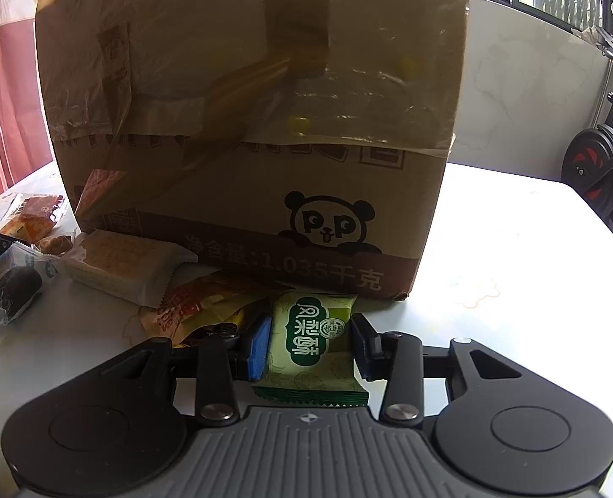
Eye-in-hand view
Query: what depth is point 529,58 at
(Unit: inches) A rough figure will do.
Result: I'd say 41 inches.
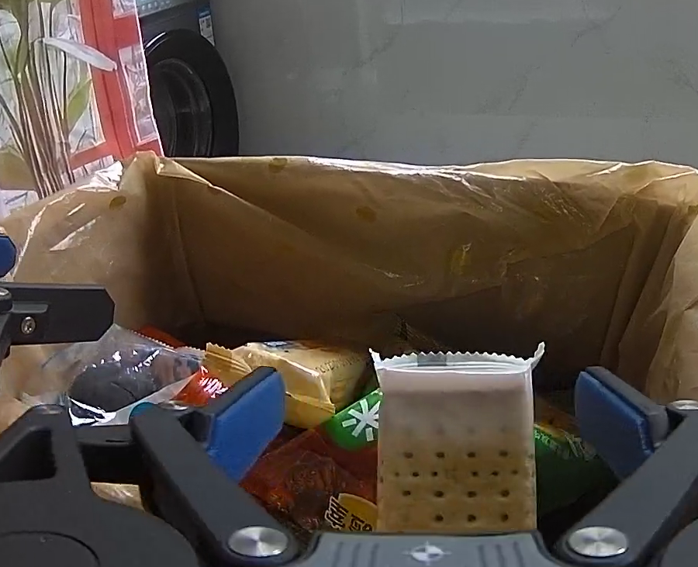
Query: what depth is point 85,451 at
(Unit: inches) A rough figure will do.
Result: I'd say 3 inches.
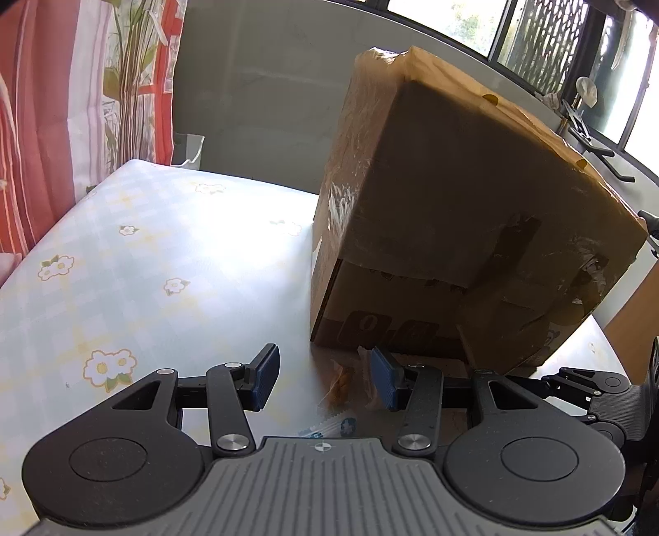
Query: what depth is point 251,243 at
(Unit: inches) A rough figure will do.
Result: I'd say 14 inches.
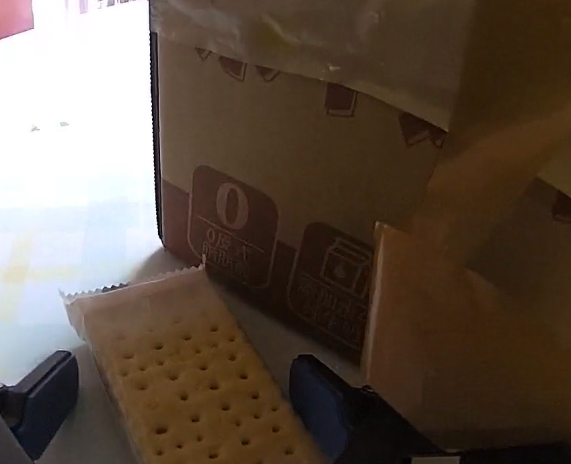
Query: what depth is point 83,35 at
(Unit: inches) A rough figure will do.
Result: I'd say 17 inches.
